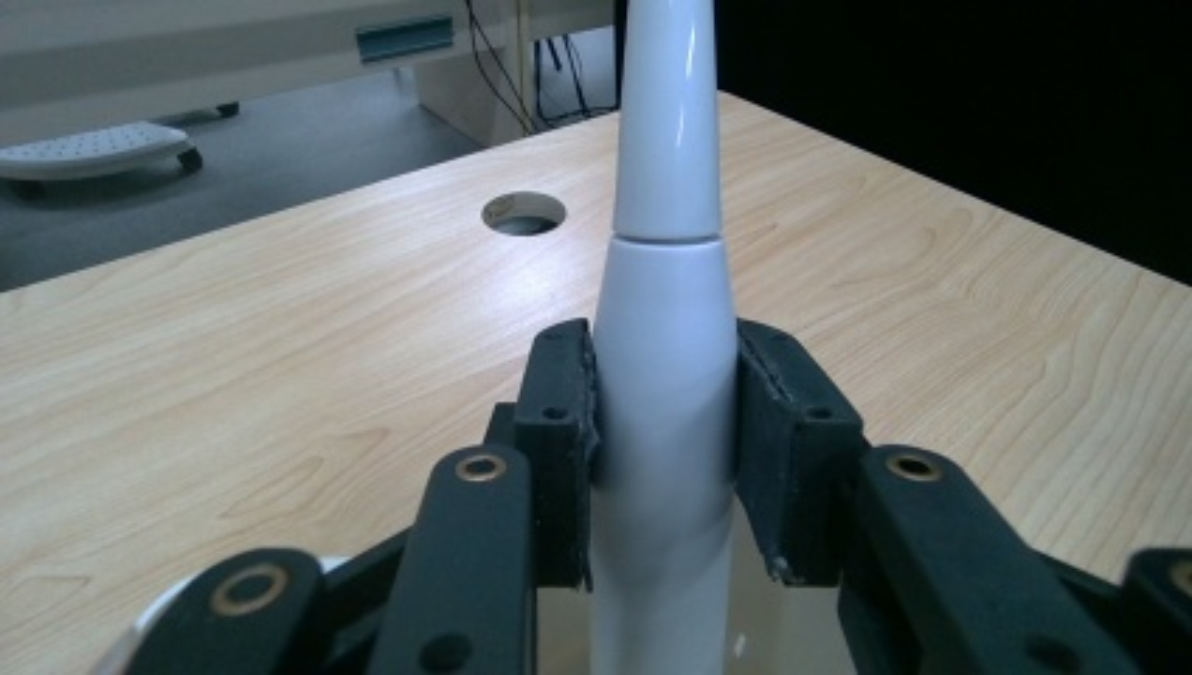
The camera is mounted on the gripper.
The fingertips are 10.7 centimeters off the table.
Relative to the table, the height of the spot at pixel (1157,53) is 4.6 centimeters.
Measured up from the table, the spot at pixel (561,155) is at 0.0 centimeters.
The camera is 18.6 centimeters above the table.
